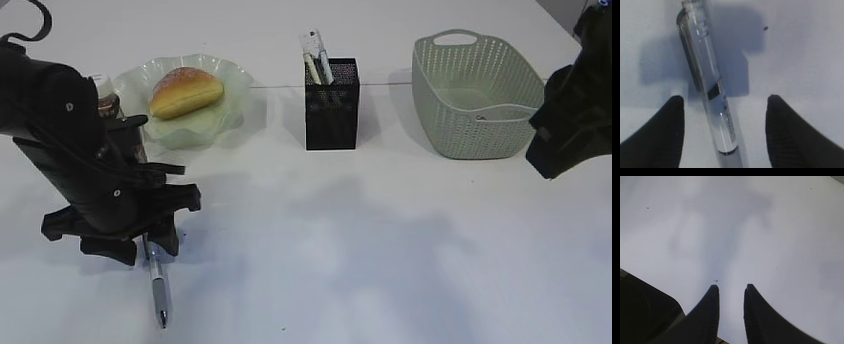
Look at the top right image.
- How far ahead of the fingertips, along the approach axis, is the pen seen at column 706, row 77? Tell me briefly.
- I'd say 0.4 inches.
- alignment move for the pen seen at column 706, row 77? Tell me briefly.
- Slide 0.4 inches left and 0.6 inches up.
